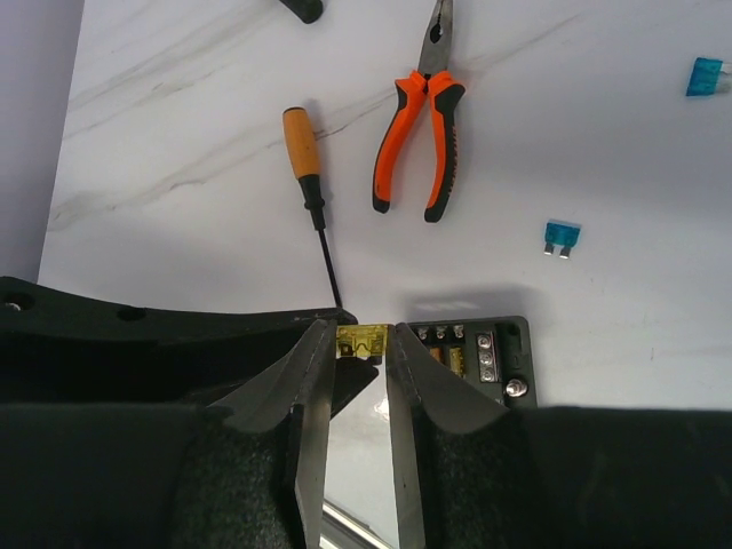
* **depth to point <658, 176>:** 24.4 cm
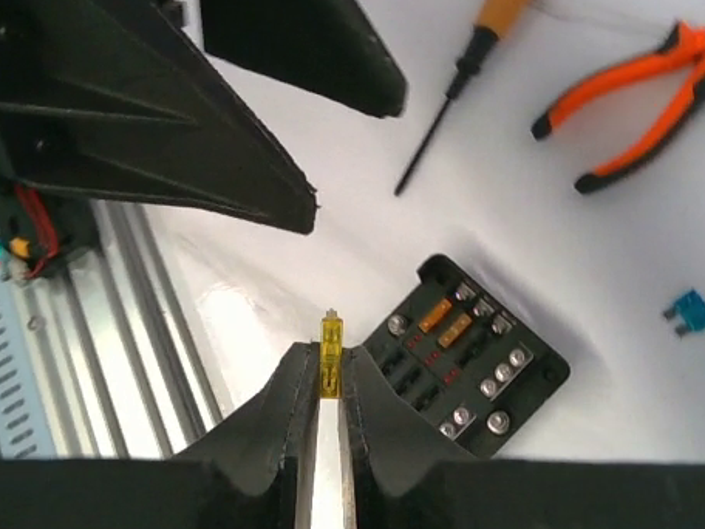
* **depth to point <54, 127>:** 15.7 cm
